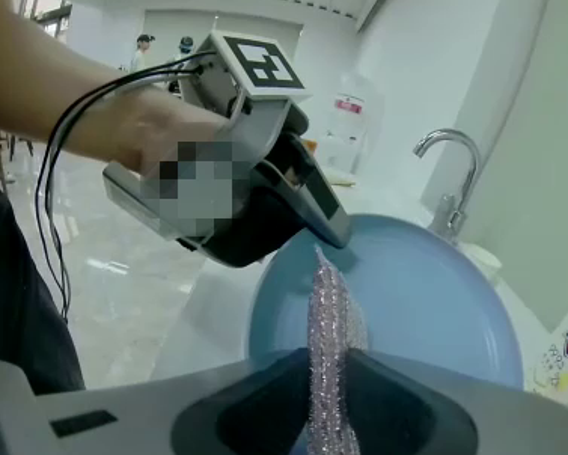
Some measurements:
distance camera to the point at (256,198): 7.1 in
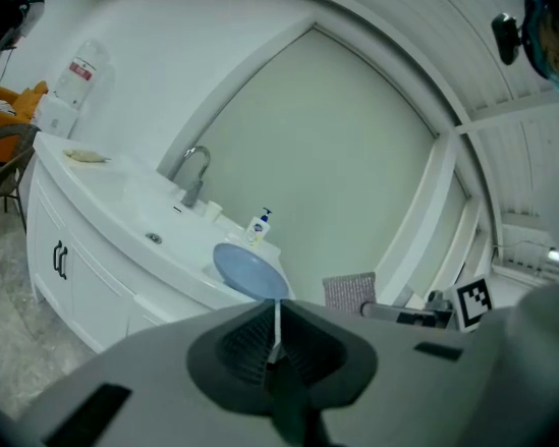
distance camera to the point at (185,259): 20.5 in
